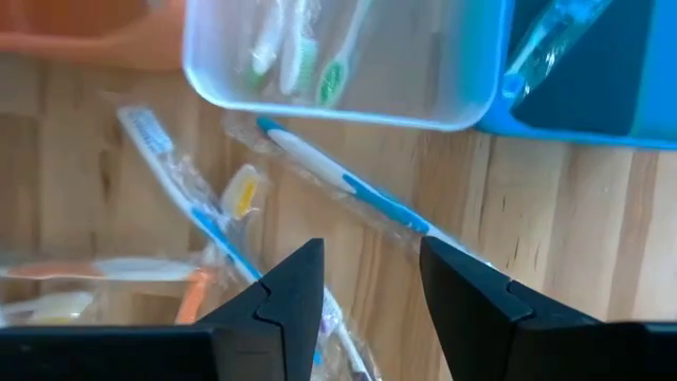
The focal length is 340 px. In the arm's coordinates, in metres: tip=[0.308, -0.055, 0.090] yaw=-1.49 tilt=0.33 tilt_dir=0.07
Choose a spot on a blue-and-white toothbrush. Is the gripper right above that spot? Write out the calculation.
Blue-and-white toothbrush: pixel (344, 183)
Going straight down, the gripper lands at: (362, 217)
Offset right in the picture ~ -0.011 m
Offset up in the picture ~ 0.020 m
Picture right, in the arm's axes = (cos(yaw), sin(yaw)) = (cos(-1.49), sin(-1.49)) = (0.081, -0.997)
Picture up, in the arm's axes = (-sin(yaw), cos(yaw)) = (0.997, 0.081)
Move = offset right * picture right + offset up * picture up = -0.011 * (0.081, -0.997) + 0.020 * (0.997, 0.081) = (0.019, 0.013) m
New position = tip + move = (0.308, -0.055) + (0.019, 0.013) = (0.327, -0.042) m
Length of the move = sqrt(0.019**2 + 0.013**2) = 0.023 m
Lined up (within 0.02 m)? 0.023 >= 0.02, so no
